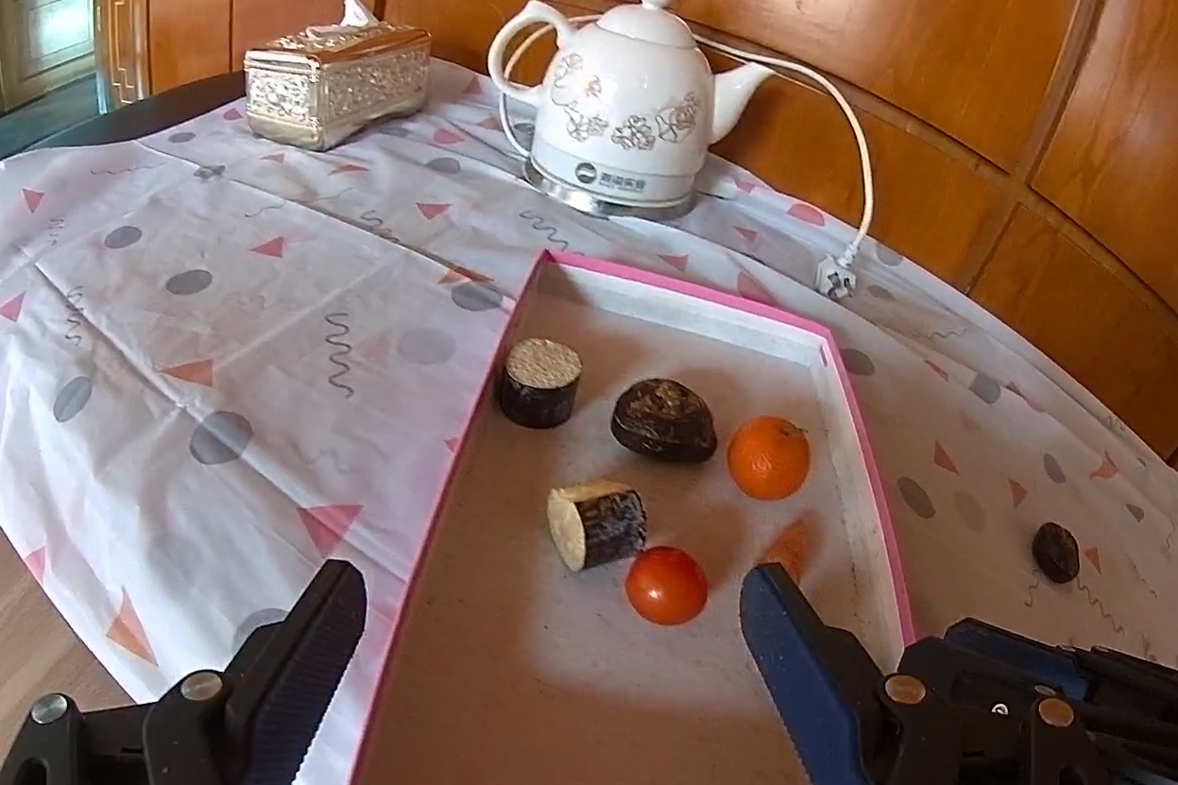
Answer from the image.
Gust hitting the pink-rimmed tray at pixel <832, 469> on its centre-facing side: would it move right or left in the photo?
Right
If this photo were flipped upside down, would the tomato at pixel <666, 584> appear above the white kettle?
Yes
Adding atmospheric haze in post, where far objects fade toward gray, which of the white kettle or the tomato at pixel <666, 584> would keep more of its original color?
The tomato
